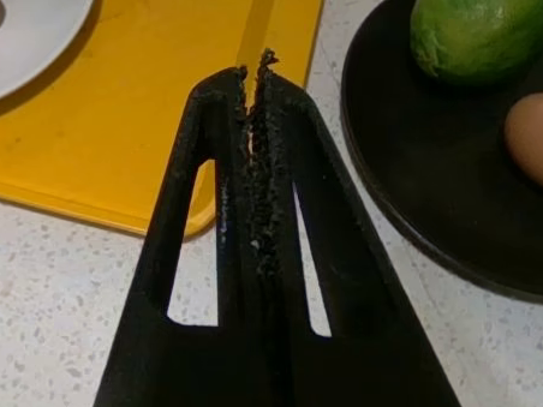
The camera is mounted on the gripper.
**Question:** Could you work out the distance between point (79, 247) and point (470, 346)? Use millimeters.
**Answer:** Estimated: 189 millimeters.

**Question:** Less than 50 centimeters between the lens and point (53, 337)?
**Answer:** yes

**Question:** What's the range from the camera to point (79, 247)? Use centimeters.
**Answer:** 36.8 centimeters.

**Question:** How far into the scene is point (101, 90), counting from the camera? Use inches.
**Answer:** Close to 16.0 inches.

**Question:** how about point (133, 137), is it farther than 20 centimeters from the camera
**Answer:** yes

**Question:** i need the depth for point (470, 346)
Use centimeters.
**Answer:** Its depth is about 38.0 centimeters.

